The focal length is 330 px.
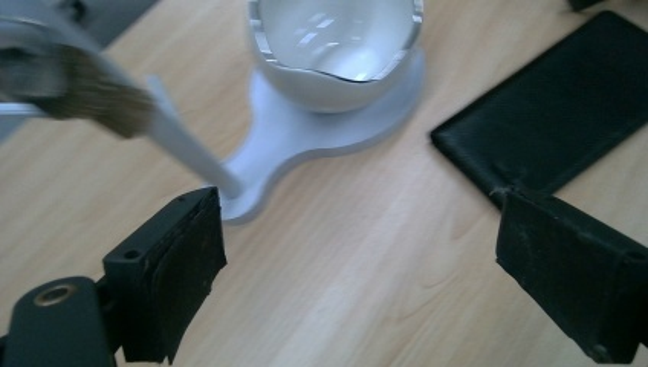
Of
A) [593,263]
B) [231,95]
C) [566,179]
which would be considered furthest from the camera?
[231,95]

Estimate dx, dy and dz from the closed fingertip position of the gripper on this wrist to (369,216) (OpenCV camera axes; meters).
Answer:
(0.026, 0.019, 0.154)

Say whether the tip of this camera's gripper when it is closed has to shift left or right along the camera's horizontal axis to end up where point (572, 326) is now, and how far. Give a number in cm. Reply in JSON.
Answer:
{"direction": "right", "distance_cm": 4.4}

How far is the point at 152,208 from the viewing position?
0.313 meters

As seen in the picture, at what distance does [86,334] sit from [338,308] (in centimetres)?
20.9

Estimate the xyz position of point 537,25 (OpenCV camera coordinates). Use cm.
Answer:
(20.0, -14.9, 30.9)

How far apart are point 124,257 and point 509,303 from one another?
0.239 m

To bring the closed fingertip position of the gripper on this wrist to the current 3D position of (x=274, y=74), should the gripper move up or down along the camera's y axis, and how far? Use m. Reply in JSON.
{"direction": "up", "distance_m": 0.087}

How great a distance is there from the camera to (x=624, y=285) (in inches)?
2.44

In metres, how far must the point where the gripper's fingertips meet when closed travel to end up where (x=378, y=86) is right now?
0.154

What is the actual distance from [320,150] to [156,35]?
0.290 m

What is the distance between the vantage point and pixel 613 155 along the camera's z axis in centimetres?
24.8

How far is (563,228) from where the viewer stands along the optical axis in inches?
2.86

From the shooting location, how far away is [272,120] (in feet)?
1.014

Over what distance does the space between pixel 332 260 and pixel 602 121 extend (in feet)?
0.751

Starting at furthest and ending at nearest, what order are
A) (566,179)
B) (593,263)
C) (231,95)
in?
(231,95) > (566,179) > (593,263)

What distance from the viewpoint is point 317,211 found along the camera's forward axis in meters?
0.278

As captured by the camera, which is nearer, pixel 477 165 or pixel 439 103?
pixel 477 165

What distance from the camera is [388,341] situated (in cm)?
22.9

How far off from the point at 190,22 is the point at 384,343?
0.418 metres

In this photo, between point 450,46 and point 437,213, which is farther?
point 450,46

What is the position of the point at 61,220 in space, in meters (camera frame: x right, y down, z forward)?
(-0.262, 0.037, 0.328)

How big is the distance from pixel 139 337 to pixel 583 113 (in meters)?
0.310

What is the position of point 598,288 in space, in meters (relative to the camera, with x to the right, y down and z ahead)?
(0.055, 0.021, 0.066)

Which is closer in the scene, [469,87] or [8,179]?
[469,87]

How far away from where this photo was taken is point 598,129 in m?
0.245

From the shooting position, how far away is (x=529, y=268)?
83mm
